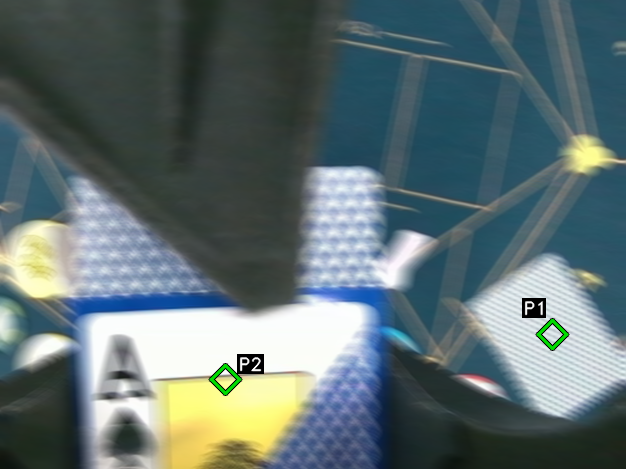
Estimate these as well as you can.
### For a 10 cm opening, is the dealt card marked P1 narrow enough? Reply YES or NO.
YES.

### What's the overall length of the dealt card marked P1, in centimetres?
8.9 cm.

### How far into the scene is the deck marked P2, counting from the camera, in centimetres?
9.6 cm.

